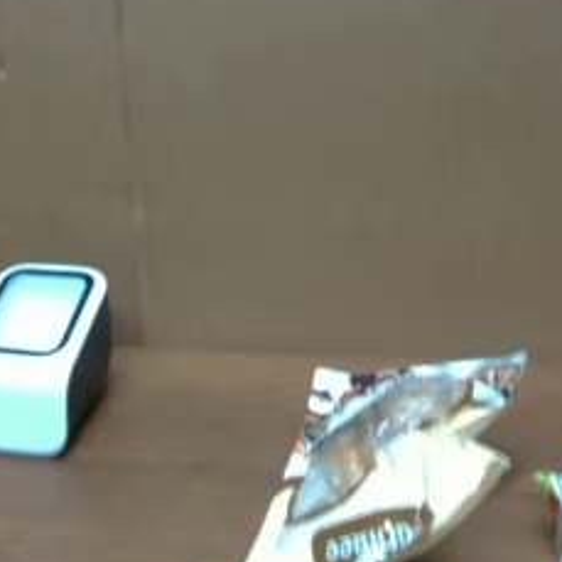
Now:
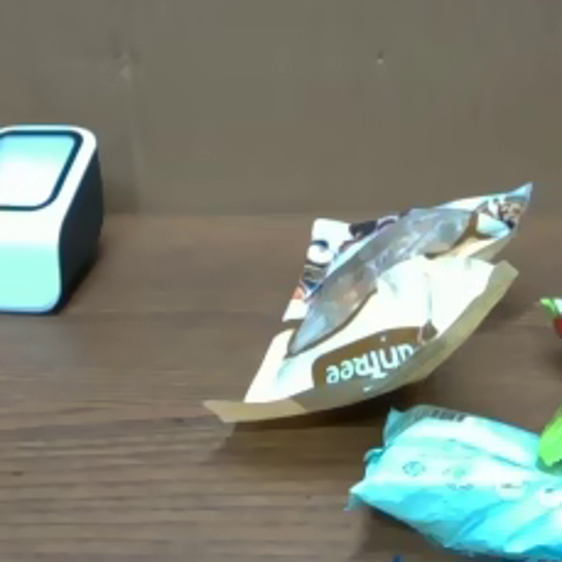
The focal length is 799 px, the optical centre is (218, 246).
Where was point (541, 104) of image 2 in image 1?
[537, 258]
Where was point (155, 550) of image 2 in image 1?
out of view
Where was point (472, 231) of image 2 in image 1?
[468, 400]
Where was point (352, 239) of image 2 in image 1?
[352, 391]
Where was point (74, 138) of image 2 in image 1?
[86, 280]
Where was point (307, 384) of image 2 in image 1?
out of view
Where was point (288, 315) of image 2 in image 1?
[289, 472]
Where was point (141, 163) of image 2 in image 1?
[148, 297]
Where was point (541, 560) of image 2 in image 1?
out of view
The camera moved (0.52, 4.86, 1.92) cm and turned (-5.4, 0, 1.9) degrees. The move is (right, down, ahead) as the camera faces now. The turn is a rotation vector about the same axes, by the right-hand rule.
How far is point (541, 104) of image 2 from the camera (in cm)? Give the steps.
Match in image 1: (537, 258)
Lens distortion: small
With the camera's turn undone = (537, 258) rotated by (5.4, 0, -1.9) degrees = (537, 172)
Parallax in y = 172 - 104 = 68 px
Pixels from centre = 172 - 246 = -74 px
Depth = (focal length * move down - pixels from centre * move ahead) / parallax = (799 * 4.86 - (-74) * 1.92) / 68 = (3883.14 - (-142.08)) / 68 = 4025.22 / 68 = 59.2 cm
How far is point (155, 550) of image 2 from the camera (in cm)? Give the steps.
Match in image 1: out of view, so can't triangulate
Depth ~ 33.0 cm
